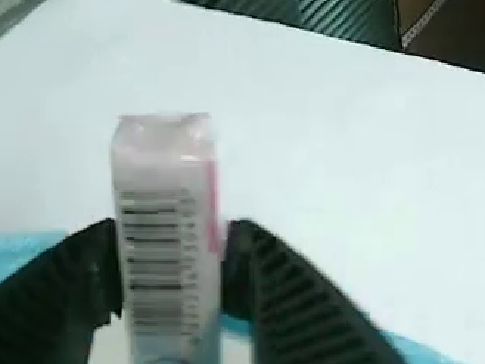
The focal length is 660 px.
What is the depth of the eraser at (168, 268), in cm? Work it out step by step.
Physical span ≈ 1.9 cm
Edge pixels: (121, 273), (220, 264)
Span in the image = sqrt((220 - 121)^2 + (273 - 264)^2) = 99 px
Depth = focal length * physical span / span in the image = 660 * 1.9 / 99 = 12.7 cm
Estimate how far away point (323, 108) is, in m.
0.426
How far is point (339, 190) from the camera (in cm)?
37.6
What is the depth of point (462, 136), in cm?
38.2
